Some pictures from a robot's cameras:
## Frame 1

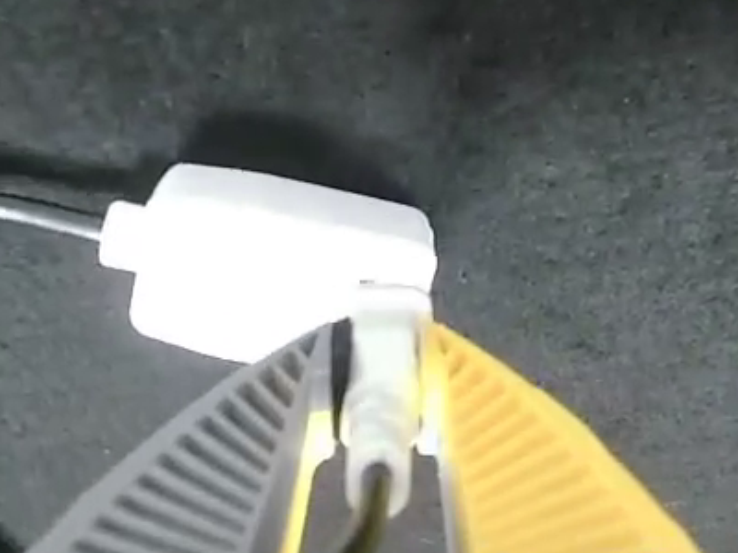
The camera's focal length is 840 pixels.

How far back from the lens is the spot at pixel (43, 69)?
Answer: 15.1cm
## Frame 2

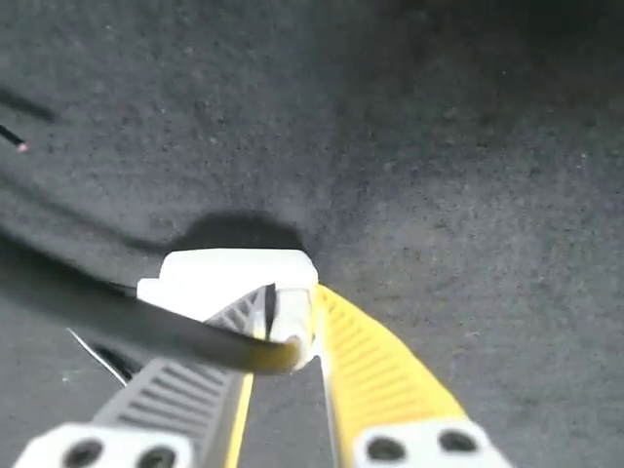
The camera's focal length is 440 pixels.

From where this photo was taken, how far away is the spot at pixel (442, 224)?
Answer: 13.7cm
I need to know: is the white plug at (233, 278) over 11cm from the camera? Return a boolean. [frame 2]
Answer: True
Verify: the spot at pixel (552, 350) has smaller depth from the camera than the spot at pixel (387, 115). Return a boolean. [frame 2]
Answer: False
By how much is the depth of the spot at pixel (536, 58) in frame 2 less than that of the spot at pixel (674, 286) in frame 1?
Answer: 4.5cm
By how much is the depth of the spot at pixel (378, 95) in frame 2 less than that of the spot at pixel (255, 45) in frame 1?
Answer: 2.6cm
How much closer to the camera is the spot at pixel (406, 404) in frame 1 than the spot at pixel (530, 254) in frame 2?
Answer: 2.2cm
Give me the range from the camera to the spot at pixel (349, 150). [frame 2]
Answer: 12.6cm
